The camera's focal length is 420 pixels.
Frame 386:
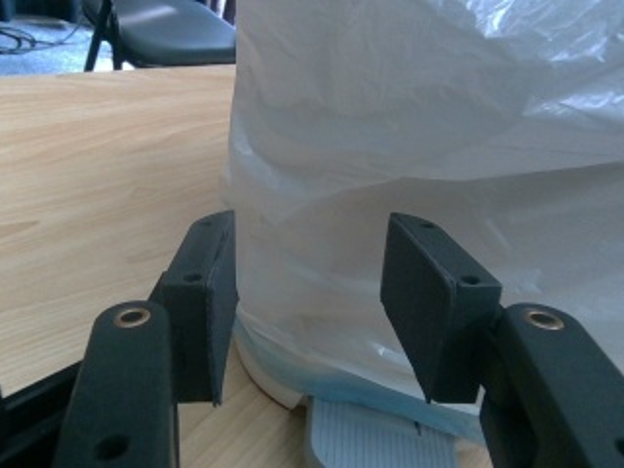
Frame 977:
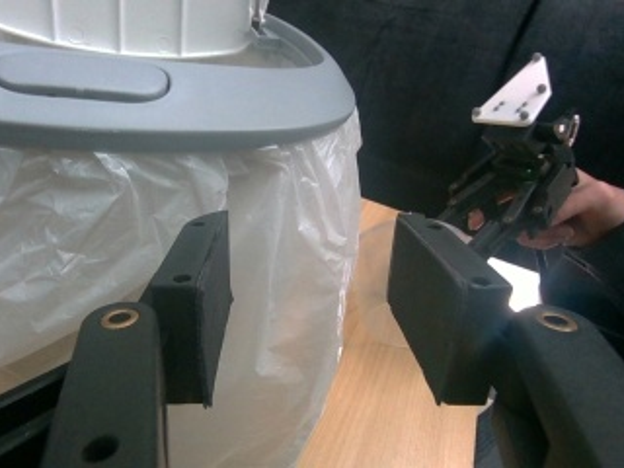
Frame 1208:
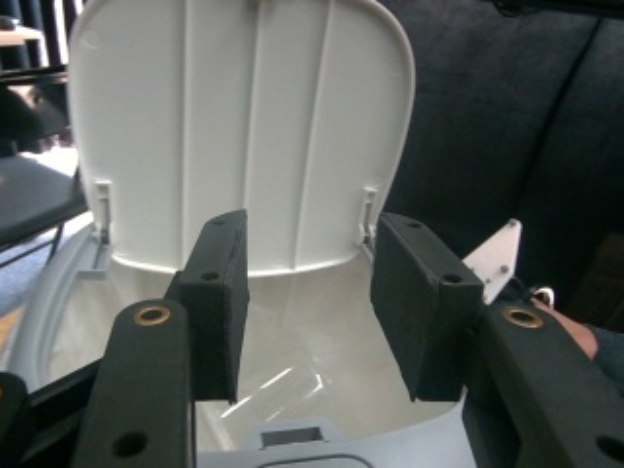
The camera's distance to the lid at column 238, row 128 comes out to 8 inches.
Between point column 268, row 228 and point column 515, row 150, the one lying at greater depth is point column 515, row 150.
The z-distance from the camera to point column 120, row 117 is 8 inches.
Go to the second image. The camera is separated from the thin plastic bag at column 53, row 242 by 4 inches.
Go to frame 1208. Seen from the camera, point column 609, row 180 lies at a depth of 46 inches.
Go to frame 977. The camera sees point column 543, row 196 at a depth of 14 inches.
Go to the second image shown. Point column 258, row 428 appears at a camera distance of 6 inches.
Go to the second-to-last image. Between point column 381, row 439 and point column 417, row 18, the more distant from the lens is point column 417, row 18.
